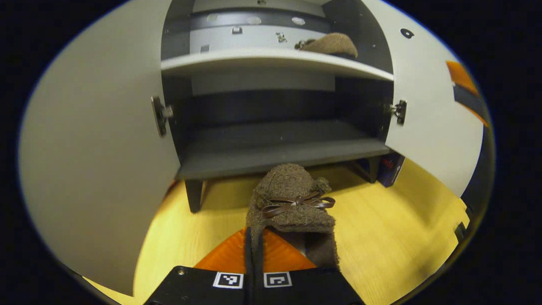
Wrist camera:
Quick one: depth of the dark box at pixel (390, 167)?
Answer:
33.8cm.
Point (179, 69) vs the bow at pixel (292, 204), which is nearer the lens?
Answer:
The bow at pixel (292, 204).
What's the camera depth reading for point (227, 121)?
Answer:
48.8cm.
Point (286, 147) is less than 10cm from camera, true? True or false?
Answer:
False.
Which is closer to the camera if you compare point (366, 140) and point (325, 177)?
Answer:
Point (366, 140).
